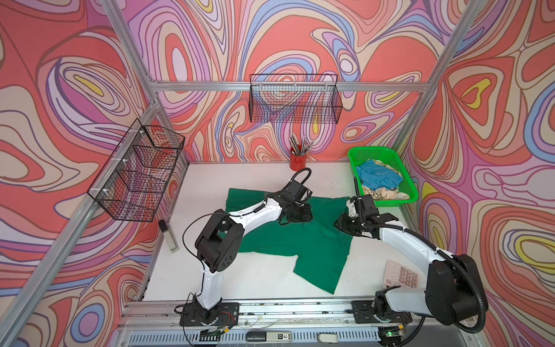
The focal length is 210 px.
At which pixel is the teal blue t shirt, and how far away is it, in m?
(372, 175), 1.110 m
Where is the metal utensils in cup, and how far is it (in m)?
(299, 150), 1.176 m
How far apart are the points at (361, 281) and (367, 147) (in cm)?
72.6
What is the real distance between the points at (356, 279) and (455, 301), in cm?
43.6
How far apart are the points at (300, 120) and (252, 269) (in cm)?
75.8
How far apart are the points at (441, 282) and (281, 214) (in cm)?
42.2
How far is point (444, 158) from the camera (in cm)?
85.5
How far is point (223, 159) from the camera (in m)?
1.271
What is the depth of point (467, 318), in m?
0.424
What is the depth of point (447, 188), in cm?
83.9
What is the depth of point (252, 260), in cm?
88.9
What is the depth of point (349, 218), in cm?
80.2
